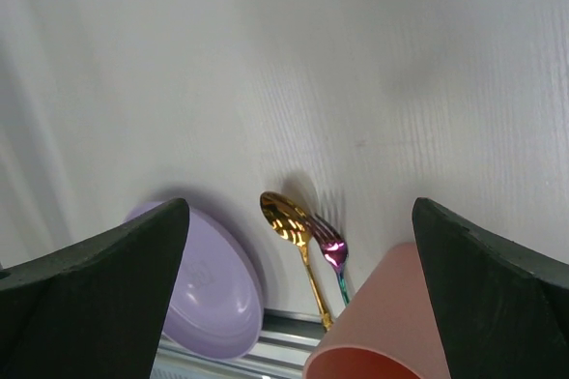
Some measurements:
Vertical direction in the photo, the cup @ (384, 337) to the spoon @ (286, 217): up.
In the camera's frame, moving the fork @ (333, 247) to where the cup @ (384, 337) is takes 19 mm to the right, 15 mm down and 131 mm back.
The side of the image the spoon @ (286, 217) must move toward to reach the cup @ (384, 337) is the right.
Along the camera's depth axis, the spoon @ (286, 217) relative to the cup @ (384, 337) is farther.
